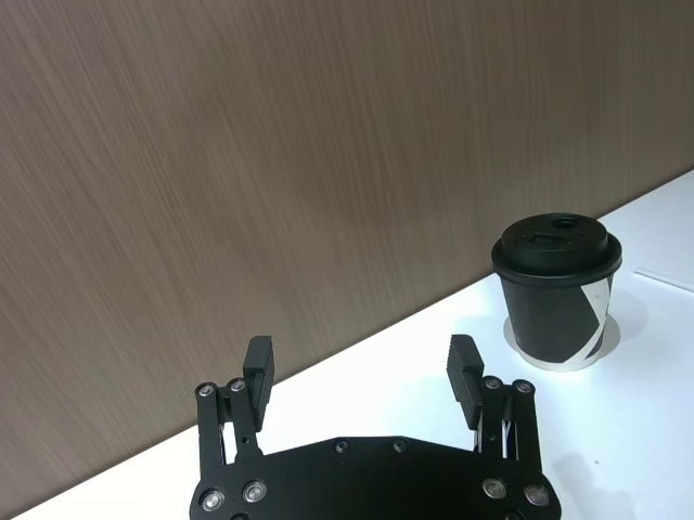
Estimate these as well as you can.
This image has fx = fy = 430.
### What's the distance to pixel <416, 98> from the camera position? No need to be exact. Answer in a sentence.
It's roughly 40 centimeters from the lens.

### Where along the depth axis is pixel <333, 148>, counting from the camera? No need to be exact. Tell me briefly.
Depth: 38 centimeters.

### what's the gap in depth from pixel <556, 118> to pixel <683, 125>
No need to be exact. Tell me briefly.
Roughly 10 centimeters farther from the camera.

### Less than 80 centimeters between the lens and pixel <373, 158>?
Yes

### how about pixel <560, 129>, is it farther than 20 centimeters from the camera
Yes

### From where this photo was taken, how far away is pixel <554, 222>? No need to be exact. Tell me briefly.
33 centimeters from the camera.

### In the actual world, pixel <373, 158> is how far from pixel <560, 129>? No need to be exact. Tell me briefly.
About 24 centimeters.

